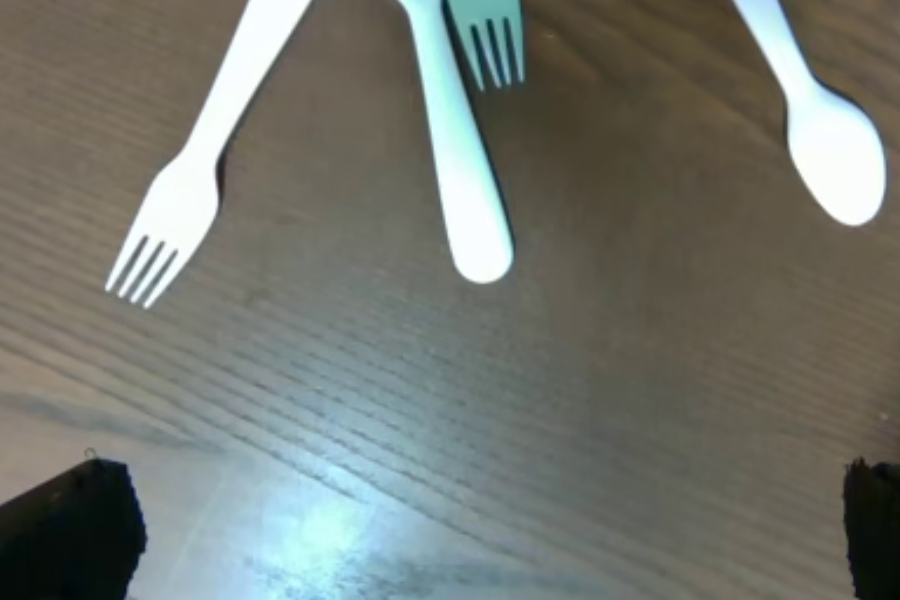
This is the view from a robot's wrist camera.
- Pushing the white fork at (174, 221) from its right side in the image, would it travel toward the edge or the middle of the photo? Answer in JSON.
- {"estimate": "the edge"}
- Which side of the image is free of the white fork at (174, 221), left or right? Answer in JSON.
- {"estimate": "right"}
